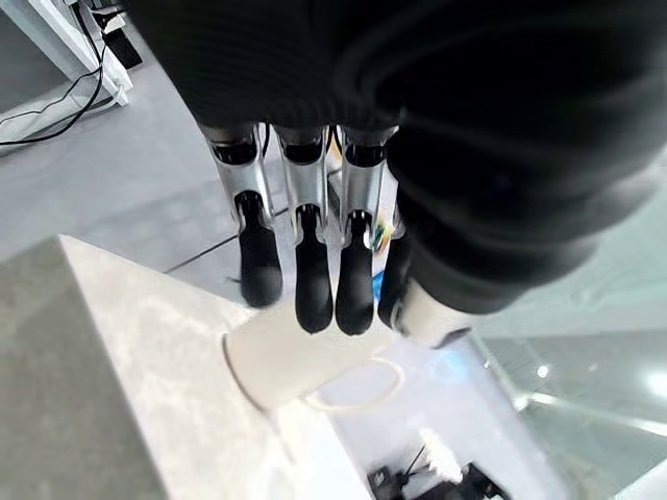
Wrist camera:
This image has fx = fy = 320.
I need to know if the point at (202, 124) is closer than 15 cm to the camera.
Yes.
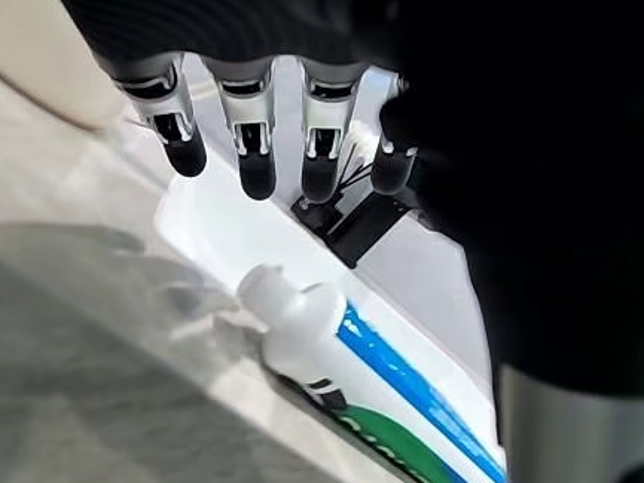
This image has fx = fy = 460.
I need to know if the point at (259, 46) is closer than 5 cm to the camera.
No.
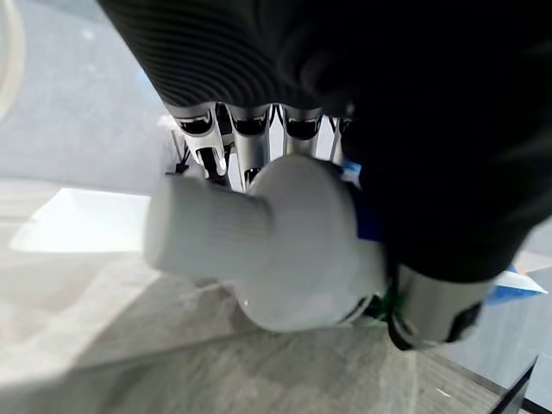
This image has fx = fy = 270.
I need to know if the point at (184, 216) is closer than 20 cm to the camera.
Yes.
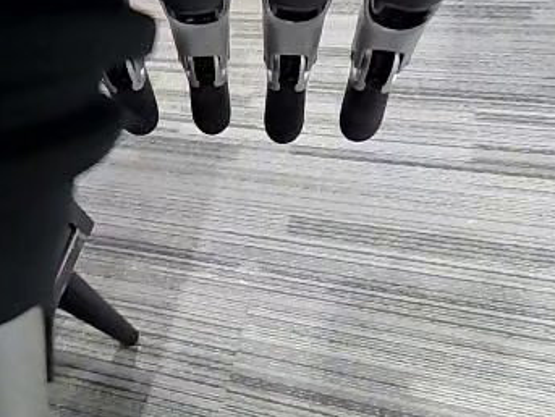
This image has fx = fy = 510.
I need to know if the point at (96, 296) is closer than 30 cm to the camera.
No.
